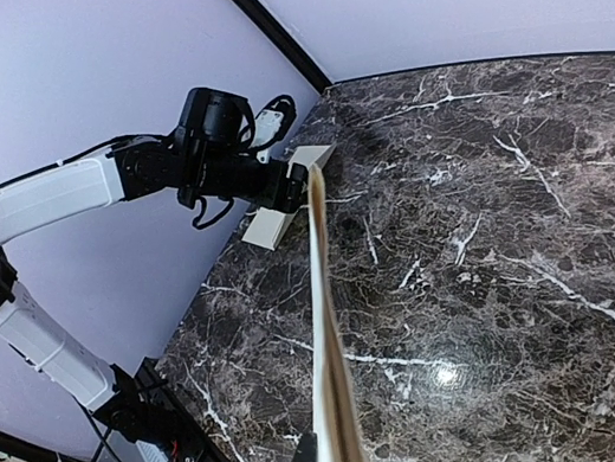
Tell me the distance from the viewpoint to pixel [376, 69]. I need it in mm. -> Pixel [376, 69] sits 788 mm from the camera.
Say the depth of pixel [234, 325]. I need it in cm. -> From where the picture was taken, pixel [234, 325] is about 62.1 cm away.
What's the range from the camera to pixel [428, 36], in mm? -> Pixel [428, 36] has a depth from the camera of 629 mm.
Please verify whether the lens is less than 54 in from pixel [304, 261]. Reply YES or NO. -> YES
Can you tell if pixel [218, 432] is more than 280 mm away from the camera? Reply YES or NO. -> YES
